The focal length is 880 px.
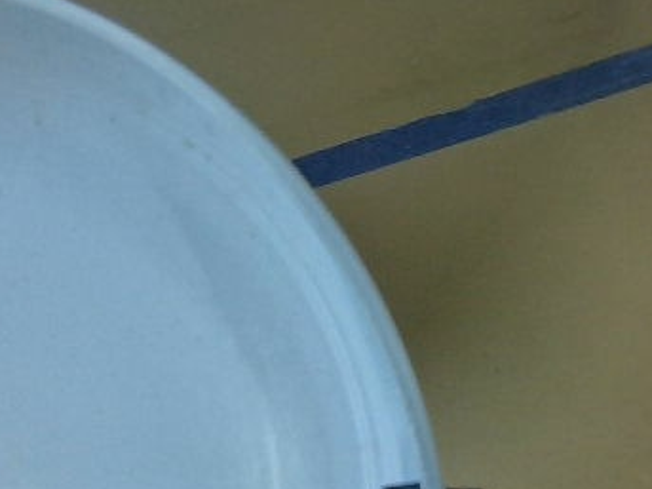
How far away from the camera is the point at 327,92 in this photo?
0.25m

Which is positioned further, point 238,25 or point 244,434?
point 238,25

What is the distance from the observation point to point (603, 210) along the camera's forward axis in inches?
9.56

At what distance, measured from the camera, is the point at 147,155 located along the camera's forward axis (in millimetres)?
165

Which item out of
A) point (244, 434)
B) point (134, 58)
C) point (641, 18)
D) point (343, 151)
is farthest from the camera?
point (343, 151)

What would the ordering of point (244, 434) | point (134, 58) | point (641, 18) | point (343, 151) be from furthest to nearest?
point (343, 151)
point (641, 18)
point (244, 434)
point (134, 58)

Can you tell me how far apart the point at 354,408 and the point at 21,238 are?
74 millimetres

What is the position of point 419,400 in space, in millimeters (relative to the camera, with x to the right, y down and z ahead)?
(16, 26, 150)

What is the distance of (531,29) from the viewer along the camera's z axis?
0.23 meters

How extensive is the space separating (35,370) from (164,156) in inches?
2.20

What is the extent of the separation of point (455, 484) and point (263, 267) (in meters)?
0.14

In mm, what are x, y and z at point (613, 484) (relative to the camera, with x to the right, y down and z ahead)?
(86, 72, 262)

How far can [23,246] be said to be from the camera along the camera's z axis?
0.18 m

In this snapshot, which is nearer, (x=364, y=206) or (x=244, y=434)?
(x=244, y=434)

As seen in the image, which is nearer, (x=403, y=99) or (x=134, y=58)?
(x=134, y=58)

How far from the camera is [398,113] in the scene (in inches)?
9.68

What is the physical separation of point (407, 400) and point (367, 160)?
0.365ft

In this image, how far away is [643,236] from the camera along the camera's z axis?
9.56 inches

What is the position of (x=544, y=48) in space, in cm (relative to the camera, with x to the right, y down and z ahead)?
(5.9, -5.3, 23.5)

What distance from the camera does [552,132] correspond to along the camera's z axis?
0.787 ft

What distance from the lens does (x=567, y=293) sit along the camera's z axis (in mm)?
250

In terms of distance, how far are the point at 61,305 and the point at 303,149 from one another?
0.09 metres

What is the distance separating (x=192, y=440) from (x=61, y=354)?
0.03 m
